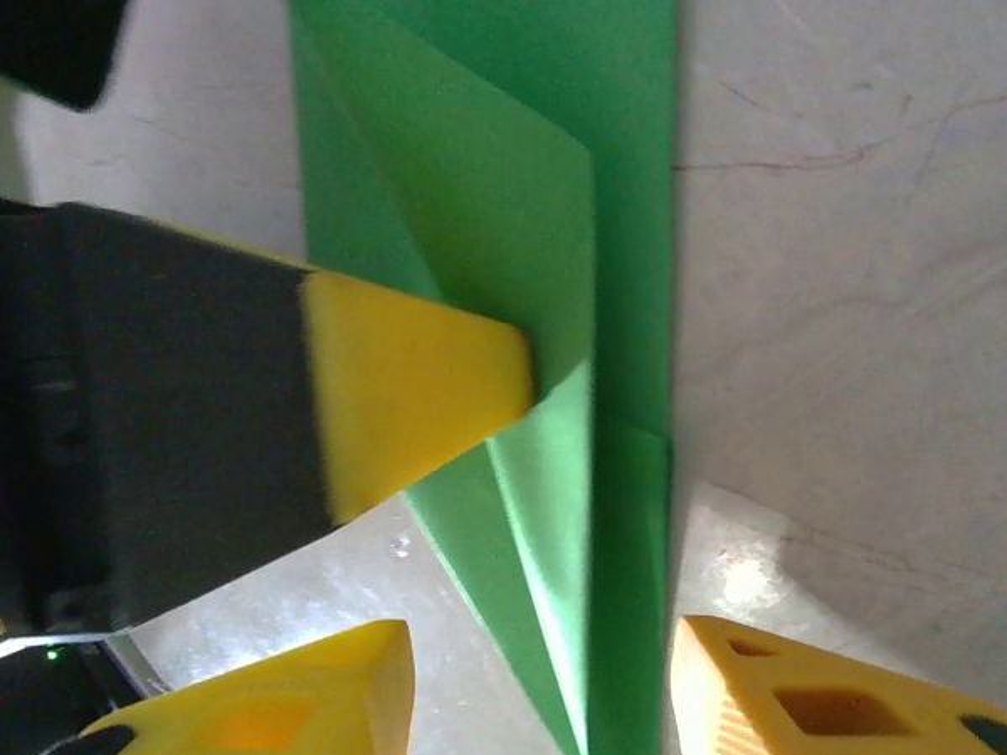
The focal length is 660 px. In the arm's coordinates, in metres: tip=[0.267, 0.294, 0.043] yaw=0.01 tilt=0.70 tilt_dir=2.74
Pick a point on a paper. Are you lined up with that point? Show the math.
Paper: pixel (505, 202)
Going straight down, the gripper lands at: (648, 575)
Gap right in the image ≈ -0.027 m
Gap up in the image ≈ 0.065 m
Image right, in the arm's axes = (cos(yaw), sin(yaw)) = (cos(0.01), sin(0.01)) = (1.000, 0.010)
Image up, in the arm's axes = (-sin(yaw), cos(yaw)) = (-0.010, 1.000)
Move = gap right × image right + gap up × image up = -0.027 × (1.000, 0.010) + 0.065 × (-0.010, 1.000) = (-0.028, 0.065) m
Goal = tip + move = (0.267, 0.294) + (-0.028, 0.065) = (0.239, 0.359) m
Distance to move = √((-0.028)² + 0.065²) = 0.071 m
Lined up (within 0.02 m)? 0.071 ≥ 0.02, so no
